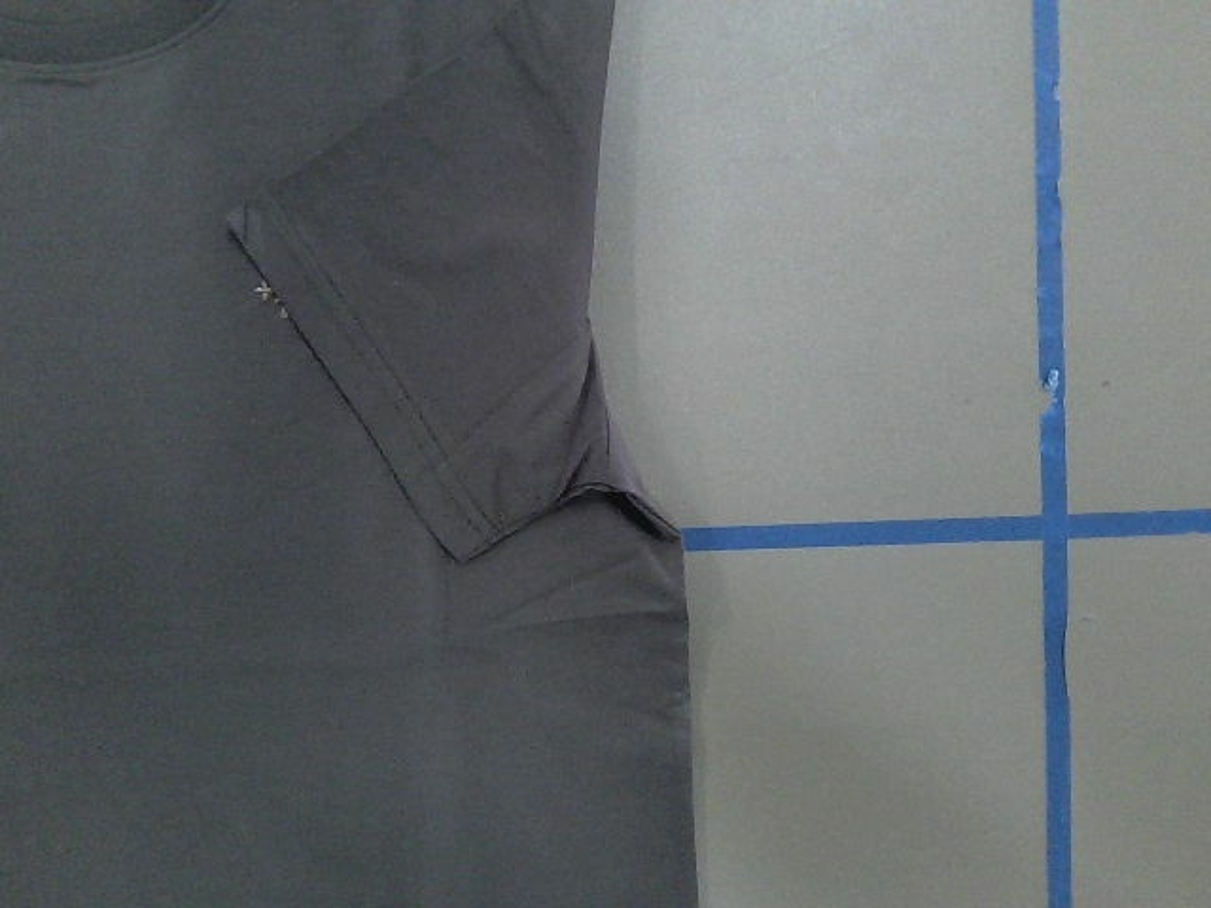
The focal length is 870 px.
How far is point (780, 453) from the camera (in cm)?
35.9
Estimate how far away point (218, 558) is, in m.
0.369
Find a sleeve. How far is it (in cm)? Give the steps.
Pixel: (422, 250)
Edge pixels: (415, 79), (476, 555)
Size in pixels = √((476 − 415)² + (555 − 79)²) = 480 px
Actual size ≈ 19.8 cm
Distance from the camera = focal length × actual size / size in pixels = 870 × 19.8 / 480 = 35.9 cm
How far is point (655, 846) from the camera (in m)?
0.365
